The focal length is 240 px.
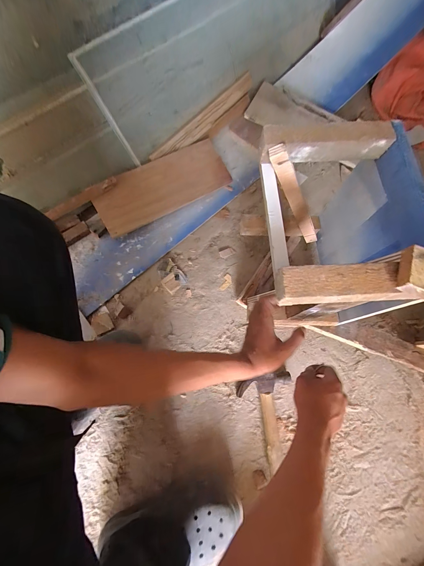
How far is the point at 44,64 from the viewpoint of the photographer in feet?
1.602

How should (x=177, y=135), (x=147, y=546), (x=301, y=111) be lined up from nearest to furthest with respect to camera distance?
(x=147, y=546)
(x=177, y=135)
(x=301, y=111)

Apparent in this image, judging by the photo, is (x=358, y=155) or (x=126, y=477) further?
(x=126, y=477)

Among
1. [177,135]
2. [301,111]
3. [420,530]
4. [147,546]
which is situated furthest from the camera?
[301,111]

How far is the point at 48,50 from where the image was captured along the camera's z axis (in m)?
0.468

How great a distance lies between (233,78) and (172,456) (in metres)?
1.107

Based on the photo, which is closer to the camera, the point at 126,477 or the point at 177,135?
the point at 126,477

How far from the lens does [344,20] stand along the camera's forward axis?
0.862 meters

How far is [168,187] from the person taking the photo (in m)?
0.660

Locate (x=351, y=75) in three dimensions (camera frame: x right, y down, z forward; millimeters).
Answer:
(491, -733, 842)

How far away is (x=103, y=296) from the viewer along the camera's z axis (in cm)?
60.8

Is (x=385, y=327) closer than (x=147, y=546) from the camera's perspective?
No

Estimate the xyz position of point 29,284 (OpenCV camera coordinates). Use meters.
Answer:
(-0.223, 0.002, 0.292)

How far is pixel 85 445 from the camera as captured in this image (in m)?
0.519

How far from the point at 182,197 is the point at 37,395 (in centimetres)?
56.4

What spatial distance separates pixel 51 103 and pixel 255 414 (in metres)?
0.844

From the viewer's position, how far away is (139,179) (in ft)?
2.082

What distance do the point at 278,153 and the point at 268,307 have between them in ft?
0.786

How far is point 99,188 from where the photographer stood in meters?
0.606

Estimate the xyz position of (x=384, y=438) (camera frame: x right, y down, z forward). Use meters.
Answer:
(0.393, 0.353, 0.543)

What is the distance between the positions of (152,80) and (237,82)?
0.300m

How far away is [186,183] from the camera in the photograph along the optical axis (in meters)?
0.672

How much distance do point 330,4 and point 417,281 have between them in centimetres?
132.9
